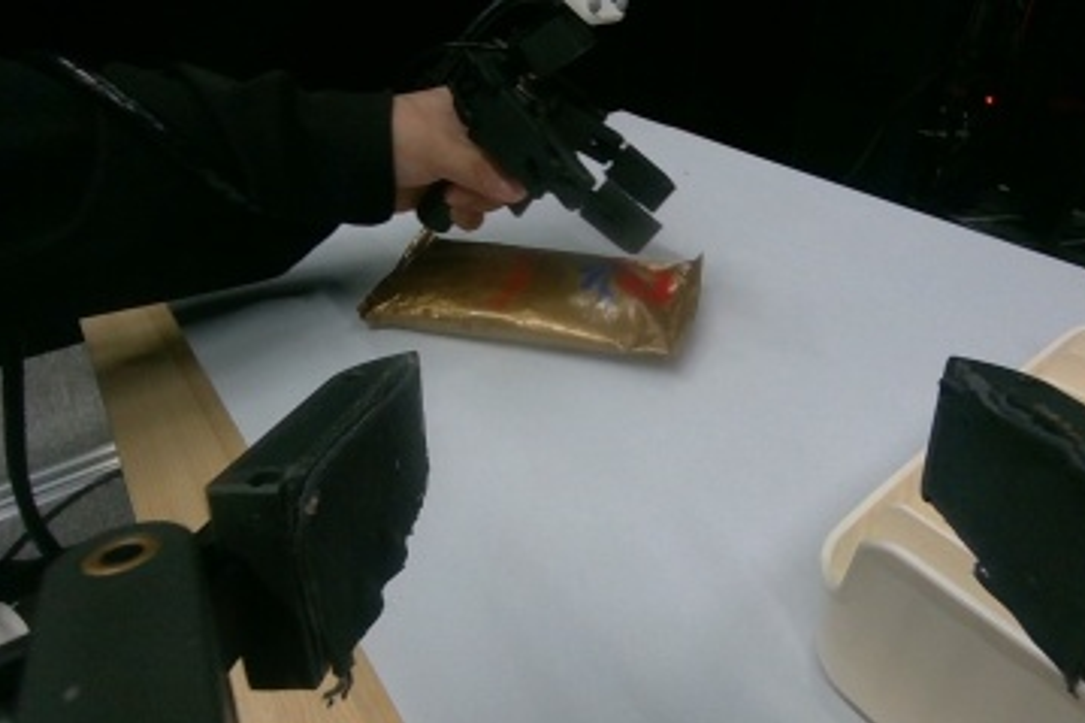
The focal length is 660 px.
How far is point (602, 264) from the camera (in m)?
0.408
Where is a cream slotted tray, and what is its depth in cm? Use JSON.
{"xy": [932, 657], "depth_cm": 16.9}
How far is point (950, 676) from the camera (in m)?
0.166
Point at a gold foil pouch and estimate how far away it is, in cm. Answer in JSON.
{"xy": [497, 291], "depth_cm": 39.0}
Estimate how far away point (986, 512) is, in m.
0.083
